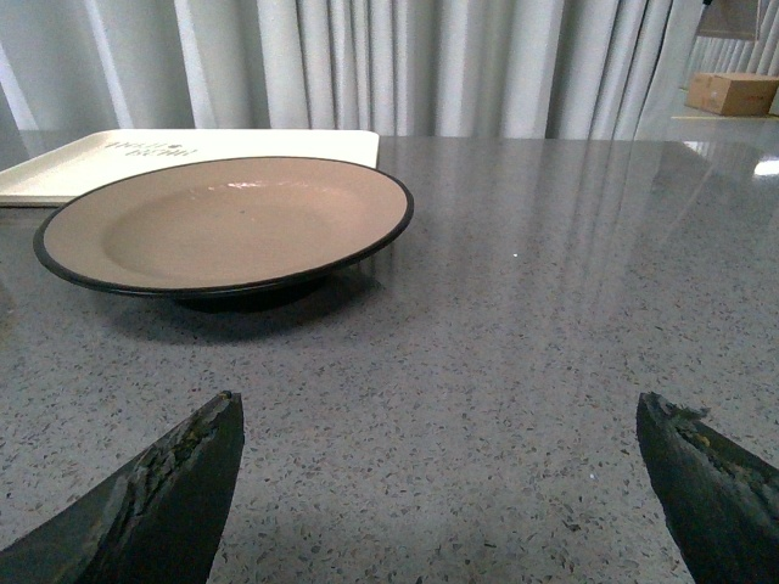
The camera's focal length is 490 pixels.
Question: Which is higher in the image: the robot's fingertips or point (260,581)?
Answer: the robot's fingertips

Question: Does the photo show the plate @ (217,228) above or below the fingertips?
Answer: above

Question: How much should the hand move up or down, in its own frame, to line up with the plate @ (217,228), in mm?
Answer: down 62

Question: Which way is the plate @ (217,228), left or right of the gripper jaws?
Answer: left

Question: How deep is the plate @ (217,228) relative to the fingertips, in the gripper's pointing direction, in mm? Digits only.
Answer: 252

